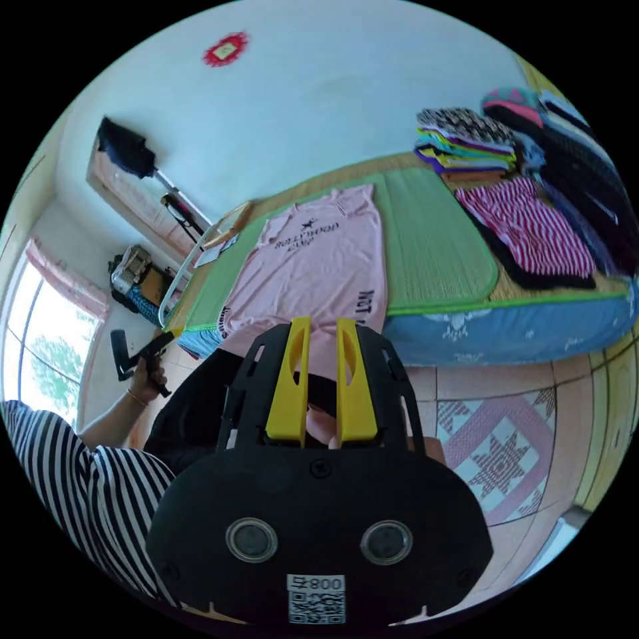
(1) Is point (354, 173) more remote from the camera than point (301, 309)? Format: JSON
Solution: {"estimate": true}
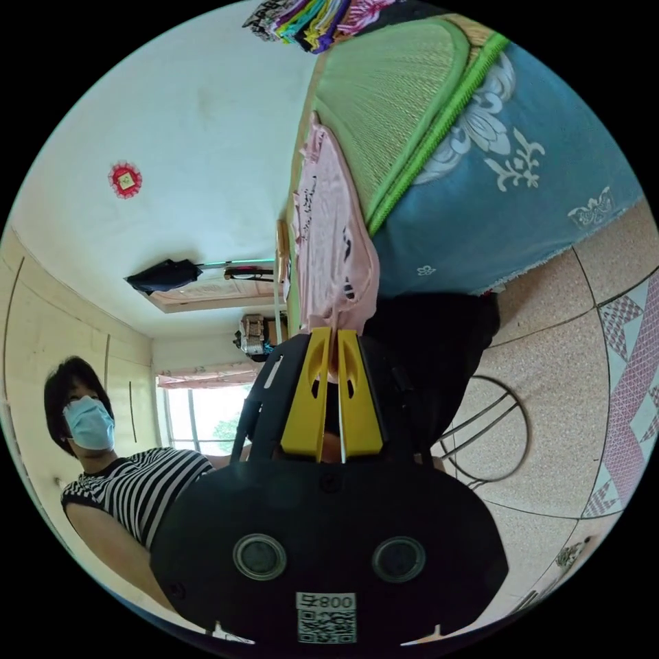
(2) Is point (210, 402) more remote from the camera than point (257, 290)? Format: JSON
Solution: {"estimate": true}
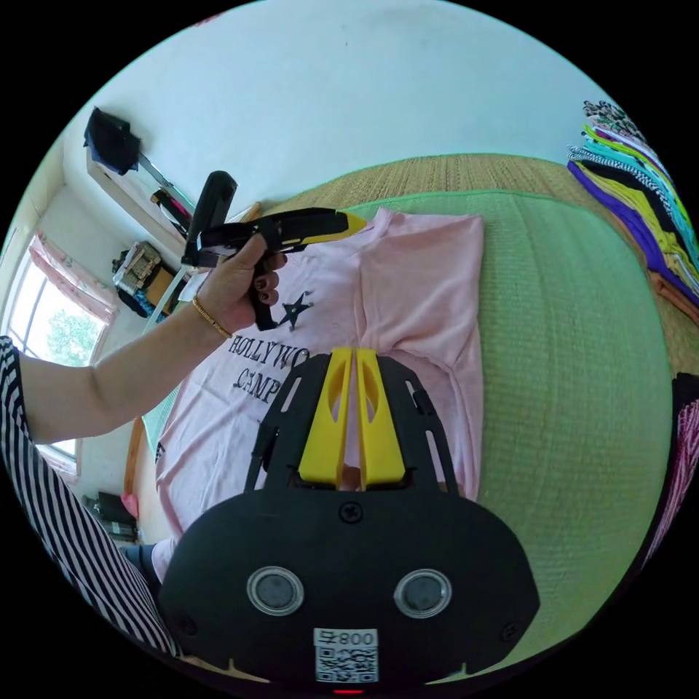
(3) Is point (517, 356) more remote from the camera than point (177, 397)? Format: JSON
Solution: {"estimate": false}
